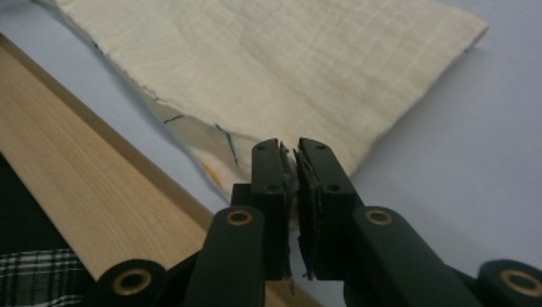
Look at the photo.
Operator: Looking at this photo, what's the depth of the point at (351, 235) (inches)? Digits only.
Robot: 2.8
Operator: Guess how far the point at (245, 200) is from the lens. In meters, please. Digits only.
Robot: 0.083
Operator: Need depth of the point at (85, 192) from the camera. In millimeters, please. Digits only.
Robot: 160
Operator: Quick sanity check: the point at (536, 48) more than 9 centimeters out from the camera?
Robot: yes
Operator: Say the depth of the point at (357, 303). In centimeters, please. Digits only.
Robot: 6.8
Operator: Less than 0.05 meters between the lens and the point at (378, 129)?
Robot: no
